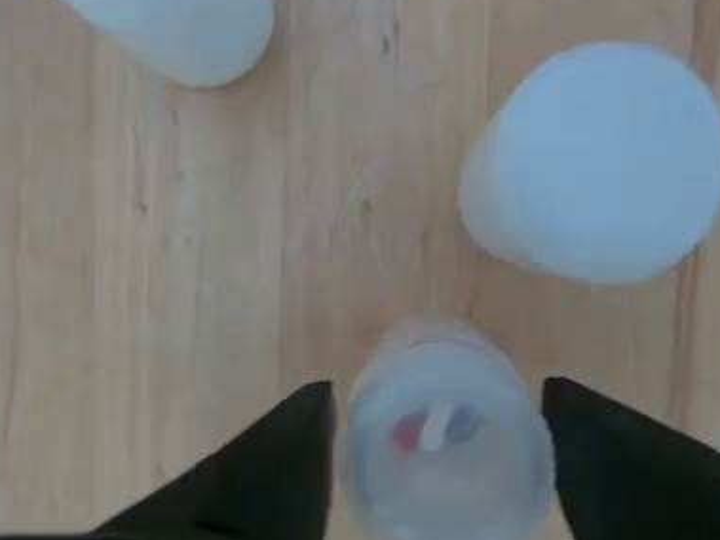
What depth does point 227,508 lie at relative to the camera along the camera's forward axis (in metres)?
0.062

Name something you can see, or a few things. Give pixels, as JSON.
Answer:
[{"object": "clear bottle", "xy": [447, 442]}]

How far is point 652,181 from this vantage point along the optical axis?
3.14 inches

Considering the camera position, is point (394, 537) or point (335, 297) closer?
point (394, 537)

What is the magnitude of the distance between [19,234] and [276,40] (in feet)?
0.254

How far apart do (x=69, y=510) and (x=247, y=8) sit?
12.6 centimetres

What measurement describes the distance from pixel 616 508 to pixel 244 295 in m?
0.097

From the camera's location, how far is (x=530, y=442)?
0.092 meters

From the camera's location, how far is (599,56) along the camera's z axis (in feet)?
0.265

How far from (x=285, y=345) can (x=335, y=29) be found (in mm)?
75

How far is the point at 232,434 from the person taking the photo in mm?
150

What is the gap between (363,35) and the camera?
0.144 metres

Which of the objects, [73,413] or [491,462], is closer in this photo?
[491,462]

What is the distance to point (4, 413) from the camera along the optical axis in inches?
6.05

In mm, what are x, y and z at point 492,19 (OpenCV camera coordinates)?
(31, -57, 142)

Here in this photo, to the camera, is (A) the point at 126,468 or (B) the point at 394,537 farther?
(A) the point at 126,468

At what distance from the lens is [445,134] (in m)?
0.144

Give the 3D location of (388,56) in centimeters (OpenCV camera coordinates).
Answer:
(0.7, -4.9, 14.4)
